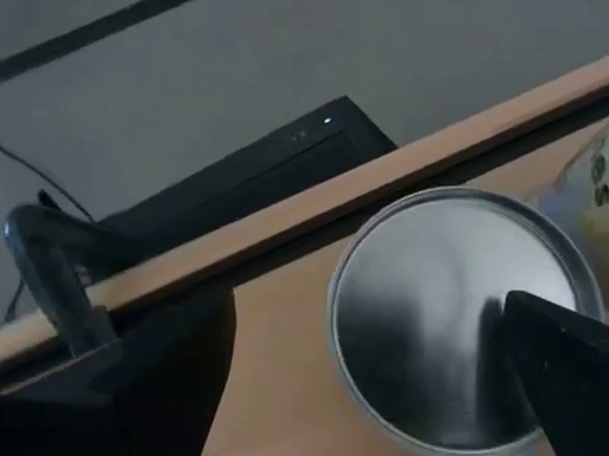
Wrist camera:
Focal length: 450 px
Distance of the spot at pixel (x=79, y=315) relative to the silver-topped can at (x=447, y=316)? Roughly is fine. Tell me briefly.
About 19 centimeters.

Need the closer of the silver-topped can at (x=447, y=316) and the spot at pixel (x=92, y=100) to the camera. Tell me briefly.
Going with the silver-topped can at (x=447, y=316).

Distance from the spot at pixel (x=271, y=103) to the spot at pixel (x=576, y=165)? Roughly is fine. Tell me briefly.
My estimate is 114 centimeters.

Which one's further back, the spot at pixel (x=527, y=28) or the spot at pixel (x=79, y=315)? Tell me briefly.
The spot at pixel (x=527, y=28), by depth.

Can you tell how far the spot at pixel (x=576, y=165) is from the camera? Roughly is fine. Tell me briefly.
The spot at pixel (x=576, y=165) sits about 14 centimeters away.

From where this photo was taken, how far away is the spot at pixel (x=13, y=372)? Roughly is fine. Tell me briefly.
It's about 24 centimeters away.

